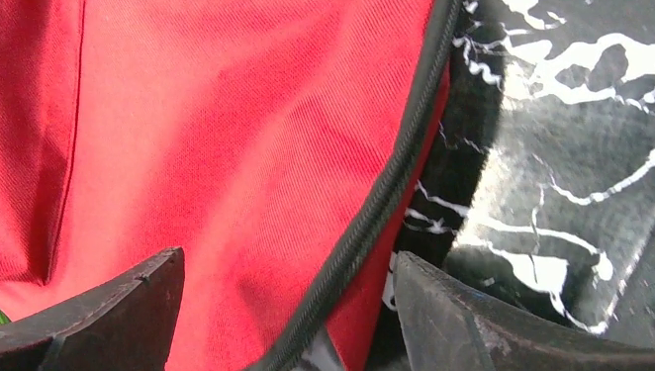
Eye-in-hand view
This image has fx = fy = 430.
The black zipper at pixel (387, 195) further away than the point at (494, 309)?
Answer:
yes
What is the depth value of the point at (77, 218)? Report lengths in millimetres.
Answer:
approx. 209 millimetres
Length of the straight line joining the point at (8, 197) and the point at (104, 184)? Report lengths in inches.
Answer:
approx. 2.2 inches
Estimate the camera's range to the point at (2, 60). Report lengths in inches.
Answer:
approx. 7.8 inches
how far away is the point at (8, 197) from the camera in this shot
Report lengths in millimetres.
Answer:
approx. 202 millimetres
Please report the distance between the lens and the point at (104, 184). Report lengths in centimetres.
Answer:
approx. 19.6 centimetres
